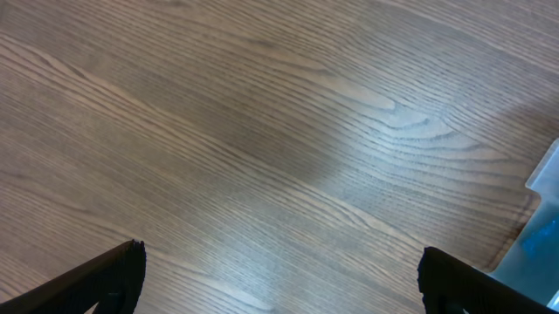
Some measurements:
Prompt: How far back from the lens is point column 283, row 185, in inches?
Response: around 13.1 inches

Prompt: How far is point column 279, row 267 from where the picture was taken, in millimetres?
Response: around 346 millimetres

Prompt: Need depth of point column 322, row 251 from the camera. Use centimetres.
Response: around 33.7 centimetres

